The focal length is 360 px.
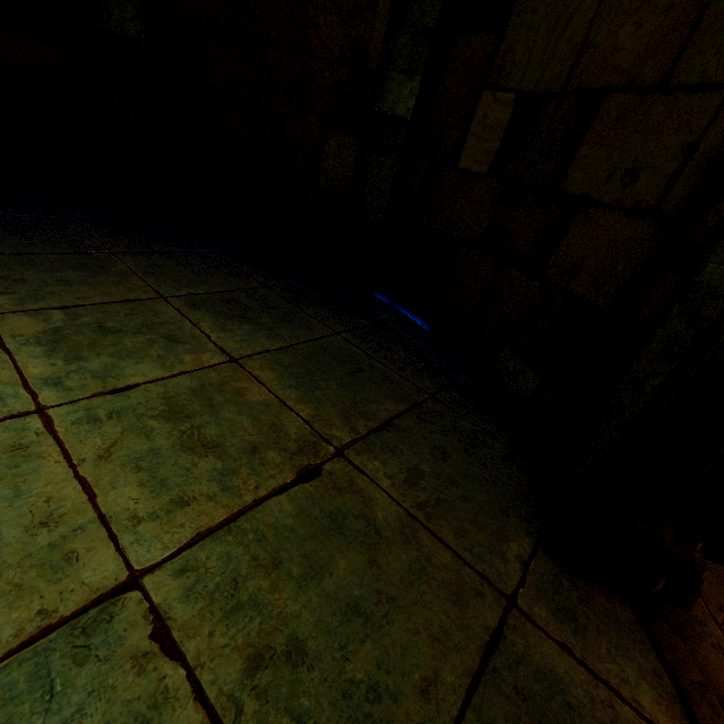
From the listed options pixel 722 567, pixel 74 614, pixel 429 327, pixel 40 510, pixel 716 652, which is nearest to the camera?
pixel 74 614

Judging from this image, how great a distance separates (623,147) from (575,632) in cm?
277

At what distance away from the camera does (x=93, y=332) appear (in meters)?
2.54

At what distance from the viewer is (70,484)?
5.20ft

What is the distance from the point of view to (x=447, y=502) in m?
2.06

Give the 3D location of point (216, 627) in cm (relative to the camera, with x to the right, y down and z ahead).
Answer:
(-52, 94, 129)

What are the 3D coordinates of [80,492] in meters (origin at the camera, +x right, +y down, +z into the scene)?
(-1.22, 0.57, 1.57)

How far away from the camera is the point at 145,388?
7.23ft

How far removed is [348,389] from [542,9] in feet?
10.8

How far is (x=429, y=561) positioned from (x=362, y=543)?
33 cm

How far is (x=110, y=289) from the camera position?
10.2 ft

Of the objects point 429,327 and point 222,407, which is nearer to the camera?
point 222,407

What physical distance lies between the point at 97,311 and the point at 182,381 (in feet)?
3.57

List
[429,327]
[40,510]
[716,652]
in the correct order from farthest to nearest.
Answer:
[429,327] → [716,652] → [40,510]

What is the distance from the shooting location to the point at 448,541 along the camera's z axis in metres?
1.85

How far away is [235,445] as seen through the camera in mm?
2016

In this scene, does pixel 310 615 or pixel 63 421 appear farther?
pixel 63 421

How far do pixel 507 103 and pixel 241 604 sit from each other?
12.9ft

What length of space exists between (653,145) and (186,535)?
3265 mm

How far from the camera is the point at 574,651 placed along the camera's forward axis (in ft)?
5.07

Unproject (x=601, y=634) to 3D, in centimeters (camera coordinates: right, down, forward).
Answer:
(108, 123, 164)

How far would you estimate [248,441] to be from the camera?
2061mm

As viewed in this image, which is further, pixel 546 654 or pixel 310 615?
pixel 546 654
